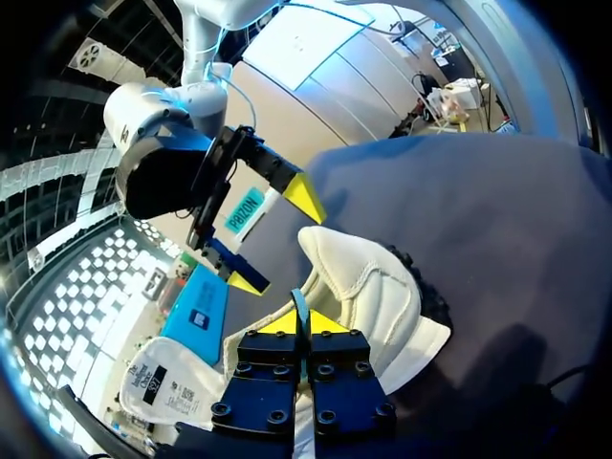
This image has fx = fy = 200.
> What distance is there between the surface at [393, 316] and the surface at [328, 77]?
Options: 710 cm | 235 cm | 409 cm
235 cm
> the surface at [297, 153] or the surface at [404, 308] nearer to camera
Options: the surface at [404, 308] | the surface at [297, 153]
the surface at [404, 308]
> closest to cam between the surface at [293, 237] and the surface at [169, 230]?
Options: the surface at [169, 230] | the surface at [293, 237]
the surface at [293, 237]
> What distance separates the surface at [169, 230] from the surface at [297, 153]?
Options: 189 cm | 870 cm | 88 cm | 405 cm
189 cm
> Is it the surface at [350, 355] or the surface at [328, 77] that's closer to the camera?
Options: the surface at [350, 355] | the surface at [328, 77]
the surface at [350, 355]
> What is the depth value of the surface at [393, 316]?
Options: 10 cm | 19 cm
10 cm
